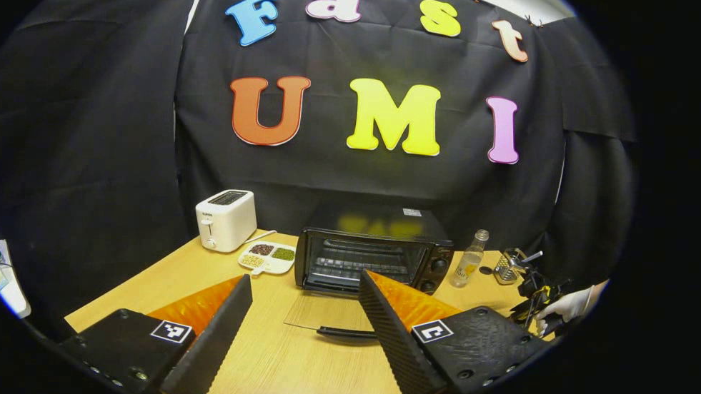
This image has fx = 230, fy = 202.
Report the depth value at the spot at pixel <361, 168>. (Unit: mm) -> about 721 millimeters
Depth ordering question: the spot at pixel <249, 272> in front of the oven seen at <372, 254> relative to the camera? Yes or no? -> yes
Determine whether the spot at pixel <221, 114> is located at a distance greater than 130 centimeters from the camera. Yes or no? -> no
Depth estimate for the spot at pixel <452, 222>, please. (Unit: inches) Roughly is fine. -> about 30 inches
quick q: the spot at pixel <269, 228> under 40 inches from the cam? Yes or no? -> yes
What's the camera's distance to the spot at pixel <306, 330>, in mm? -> about 363 millimeters
